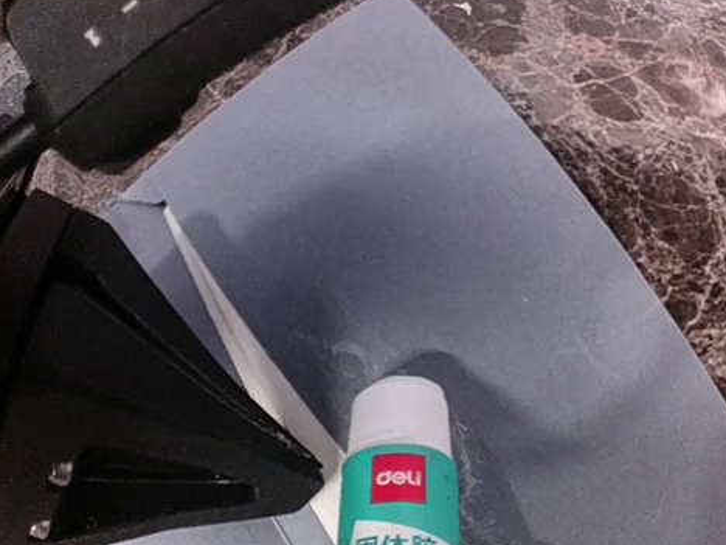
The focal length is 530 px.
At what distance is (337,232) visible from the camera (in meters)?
0.136

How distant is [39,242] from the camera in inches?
3.02

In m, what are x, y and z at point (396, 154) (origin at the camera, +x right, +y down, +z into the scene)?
(0.008, -0.030, 0.135)

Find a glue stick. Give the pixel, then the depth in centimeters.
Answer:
(399, 525), 8.1 centimeters

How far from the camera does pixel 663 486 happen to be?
100 millimetres

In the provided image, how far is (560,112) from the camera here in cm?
12.4

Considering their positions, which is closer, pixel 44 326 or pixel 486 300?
pixel 44 326

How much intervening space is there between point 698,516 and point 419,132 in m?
0.117

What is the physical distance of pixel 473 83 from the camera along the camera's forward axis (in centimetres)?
13.2

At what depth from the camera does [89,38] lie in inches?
1.75

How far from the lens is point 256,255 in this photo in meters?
0.142

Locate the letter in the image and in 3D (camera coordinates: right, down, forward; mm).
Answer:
[238, 342], at (-34, 18, 139)

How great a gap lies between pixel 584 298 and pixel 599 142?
0.039 meters

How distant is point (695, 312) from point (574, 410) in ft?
0.121

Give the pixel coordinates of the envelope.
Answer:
(439, 224)

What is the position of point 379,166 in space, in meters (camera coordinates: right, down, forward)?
(0.004, -0.027, 0.136)

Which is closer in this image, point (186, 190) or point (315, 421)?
point (315, 421)

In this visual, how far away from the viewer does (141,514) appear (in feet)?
0.326

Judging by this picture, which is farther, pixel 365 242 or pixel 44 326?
pixel 365 242

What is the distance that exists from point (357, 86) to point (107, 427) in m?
0.109
